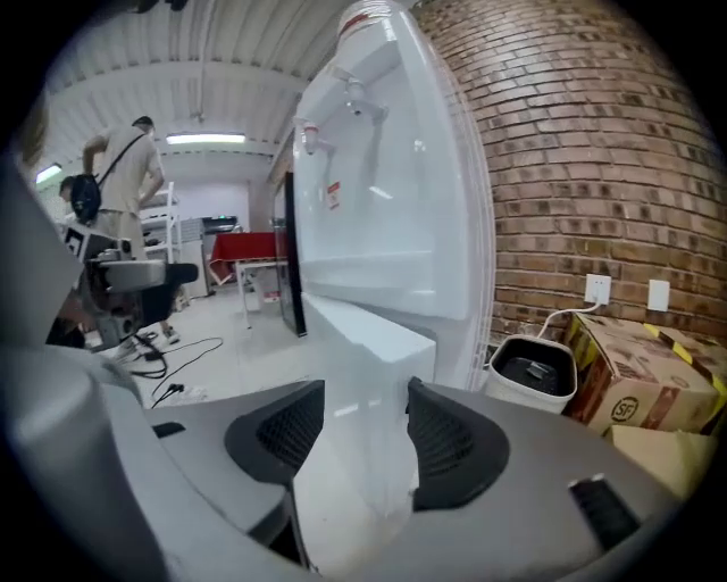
Between the surface at (453, 315) and the surface at (362, 280), the one that lies farther from the camera is the surface at (362, 280).
The surface at (439, 243) lies at roughly 12.6 centimeters from the camera.
Measured in 3D, the distance from the surface at (439, 243) to the surface at (241, 157) is 429.8 centimeters.
distance from the surface at (250, 337) to the surface at (362, 280) is roughly 124.2 centimeters
The additional distance from the camera to the surface at (264, 293), beyond the surface at (250, 337), is 40.9 centimeters.
The camera is separated from the surface at (471, 279) by 12.3 centimeters.
The surface at (241, 157) is at a depth of 239.8 centimeters.
